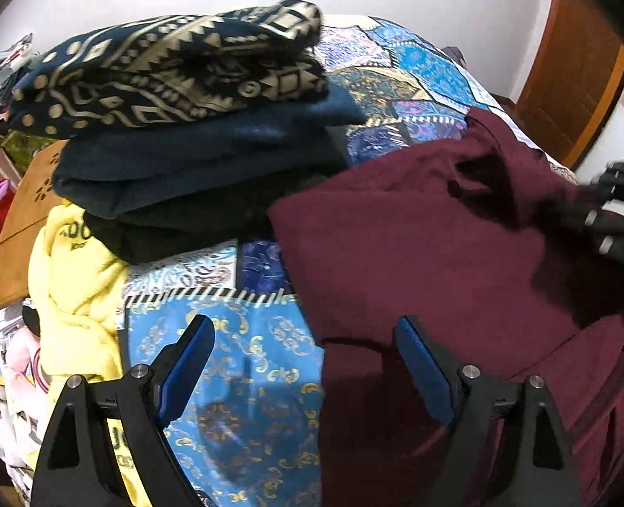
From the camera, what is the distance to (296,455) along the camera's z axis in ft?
0.444

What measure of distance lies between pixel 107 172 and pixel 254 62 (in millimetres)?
109

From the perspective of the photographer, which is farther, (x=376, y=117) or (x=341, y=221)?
(x=376, y=117)

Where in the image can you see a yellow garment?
[74, 298]

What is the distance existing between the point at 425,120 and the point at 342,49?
1.087 feet

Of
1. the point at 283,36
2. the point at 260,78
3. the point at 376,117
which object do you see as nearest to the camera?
the point at 283,36

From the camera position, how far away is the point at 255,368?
6.54 inches

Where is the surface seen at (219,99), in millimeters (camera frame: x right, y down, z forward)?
(-52, -88, 121)

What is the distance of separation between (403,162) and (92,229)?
28.0cm

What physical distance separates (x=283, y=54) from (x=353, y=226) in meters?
0.118

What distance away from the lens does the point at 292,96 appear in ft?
0.465

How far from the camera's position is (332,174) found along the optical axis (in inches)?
8.86

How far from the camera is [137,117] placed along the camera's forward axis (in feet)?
0.339

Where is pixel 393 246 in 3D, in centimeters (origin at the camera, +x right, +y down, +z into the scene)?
(5.3, -0.5, 16.2)

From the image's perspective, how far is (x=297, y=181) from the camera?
0.672 feet

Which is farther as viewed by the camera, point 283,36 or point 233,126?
point 233,126

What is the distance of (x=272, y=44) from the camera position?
10.4 cm

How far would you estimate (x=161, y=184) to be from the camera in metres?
0.144
